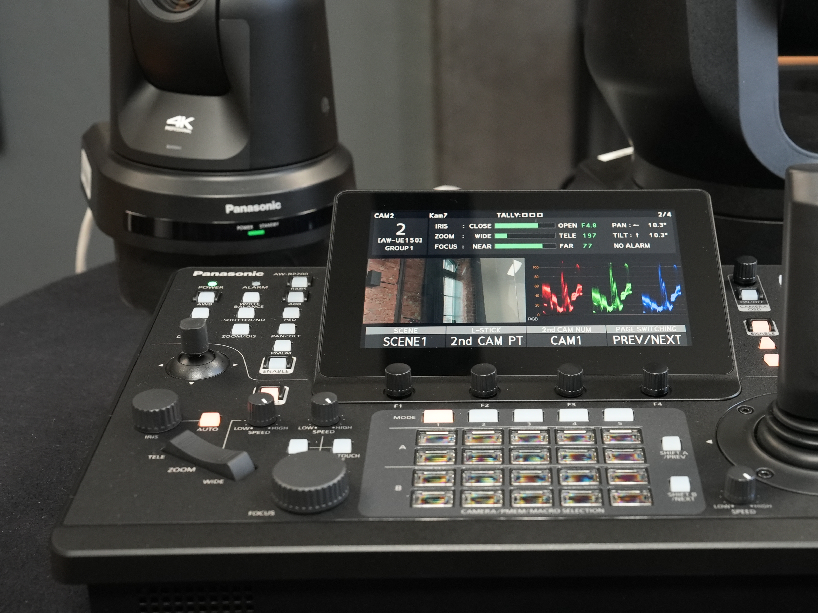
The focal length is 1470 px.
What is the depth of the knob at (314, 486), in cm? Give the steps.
Edges: (271, 482), (348, 482)
True size ≈ 3.0 cm
Size in pixels = 348 - 271 = 77 px
Depth = focal length · true size / size in pixels = 1470 · 3.0 / 77 = 57.3 cm
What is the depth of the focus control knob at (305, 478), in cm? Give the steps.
Edges: (271, 481), (349, 481)
True size ≈ 3.1 cm
Size in pixels = 349 - 271 = 78 px
Depth = focal length · true size / size in pixels = 1470 · 3.1 / 78 = 58.4 cm
